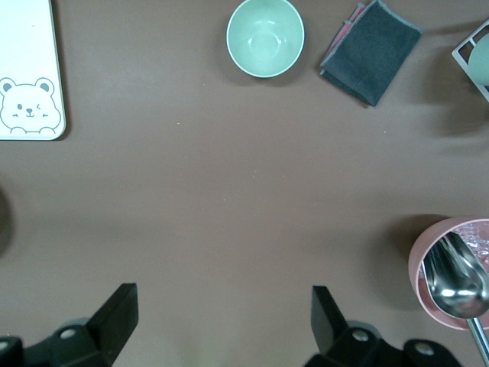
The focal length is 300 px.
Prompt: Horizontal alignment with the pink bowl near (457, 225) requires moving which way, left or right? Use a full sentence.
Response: To reach the pink bowl near (457, 225), the hand has to go right.

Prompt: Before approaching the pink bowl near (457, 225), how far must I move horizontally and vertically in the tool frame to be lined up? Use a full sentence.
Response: In the gripper's own frame, pointing the fingers straight at the pink bowl near (457, 225) calls for a shift of 338 mm right and 36 mm down.

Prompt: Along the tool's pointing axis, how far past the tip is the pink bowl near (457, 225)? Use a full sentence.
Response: Only counting the approach direction, the pink bowl near (457, 225) is forward of the fingertip plane by 282 mm.

